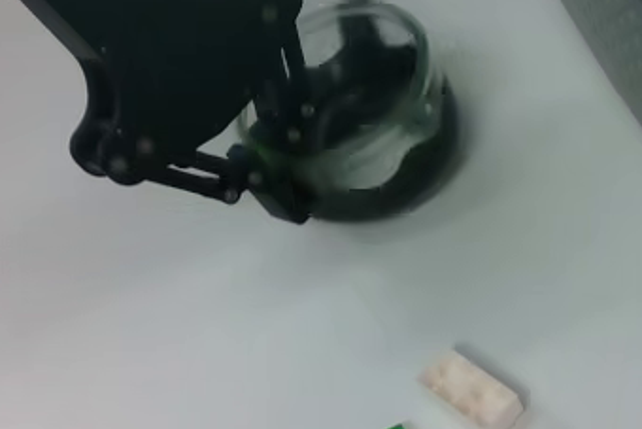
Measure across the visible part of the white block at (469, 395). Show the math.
Physical size ≈ 1.5 cm
Edges: (456, 412), (488, 374)
Size in the image = sqrt((488 - 456)^2 + (412 - 374)^2) = 50 px
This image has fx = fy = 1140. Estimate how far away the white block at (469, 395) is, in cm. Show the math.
Depth = focal length * physical size / size in the image = 1140 * 1.5 / 50 = 34.2 cm
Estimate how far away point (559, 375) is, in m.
0.357
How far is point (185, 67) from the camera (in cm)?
34.4
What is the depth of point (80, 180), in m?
0.480
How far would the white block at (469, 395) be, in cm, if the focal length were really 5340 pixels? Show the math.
Depth = focal length * physical size / size in the image = 5340 * 1.5 / 50 = 160.2 cm
